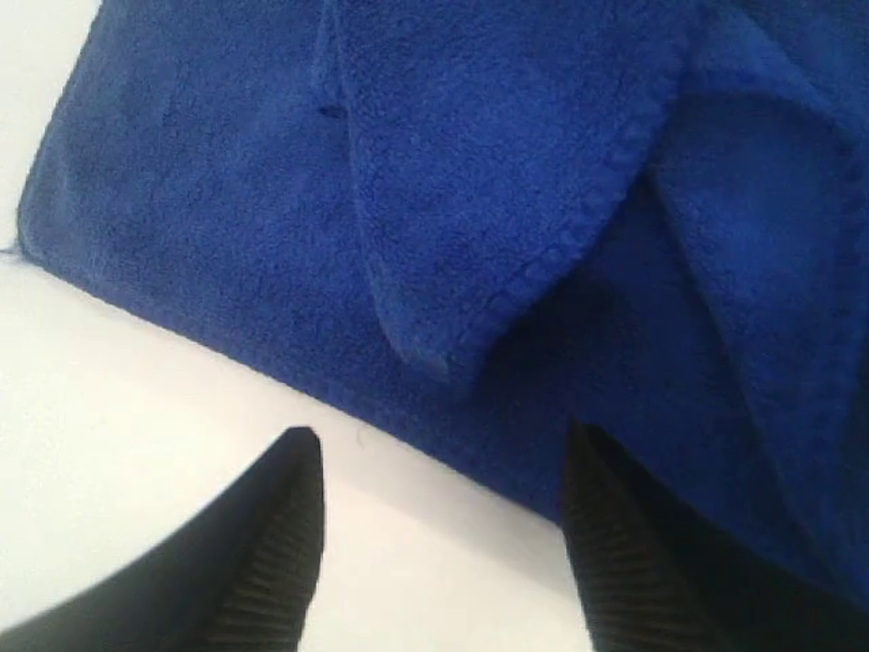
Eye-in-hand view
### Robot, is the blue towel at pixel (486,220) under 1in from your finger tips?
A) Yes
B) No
B) No

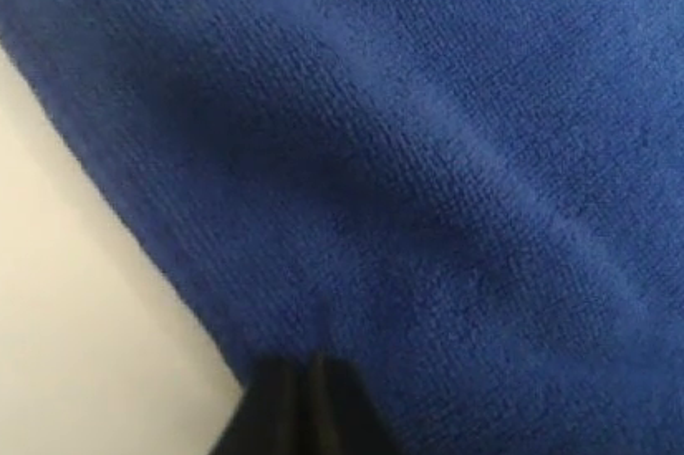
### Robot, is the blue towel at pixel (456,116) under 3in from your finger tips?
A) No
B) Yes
B) Yes

